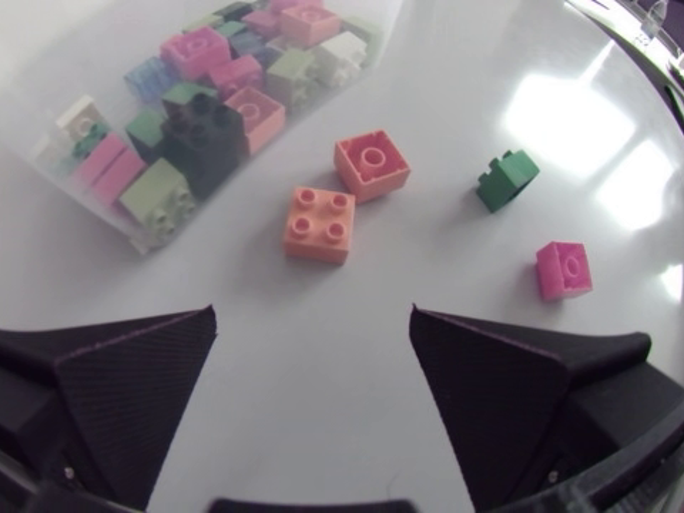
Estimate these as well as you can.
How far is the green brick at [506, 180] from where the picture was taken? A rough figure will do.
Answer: 17 centimeters, roughly.
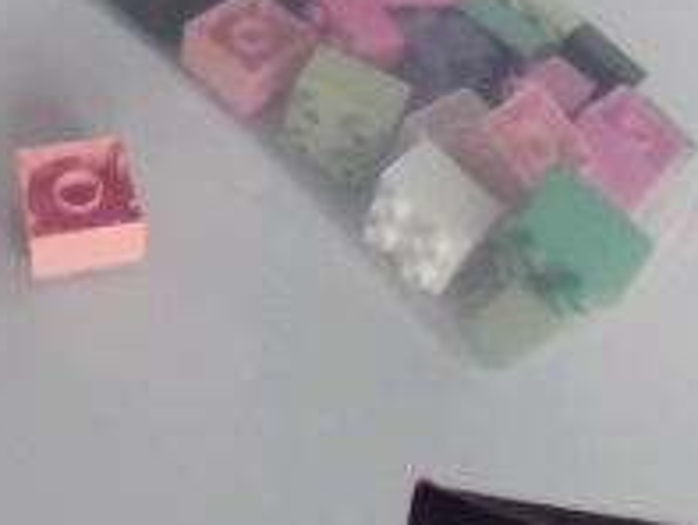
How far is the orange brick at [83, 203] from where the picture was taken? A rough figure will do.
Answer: 21 centimeters, roughly.
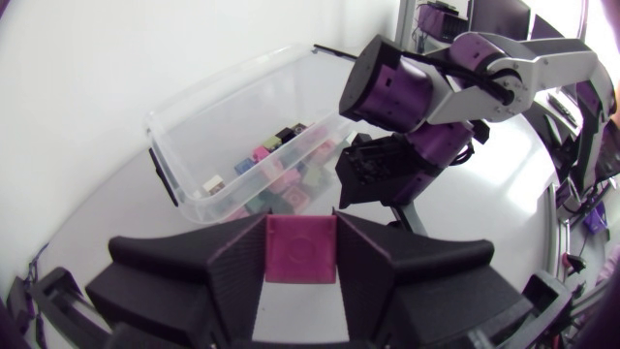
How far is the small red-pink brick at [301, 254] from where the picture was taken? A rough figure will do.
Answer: 9 centimeters, roughly.
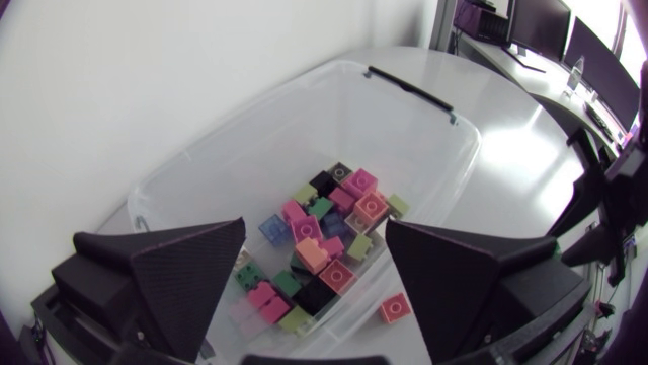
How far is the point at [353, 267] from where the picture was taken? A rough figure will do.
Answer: 27 centimeters, roughly.
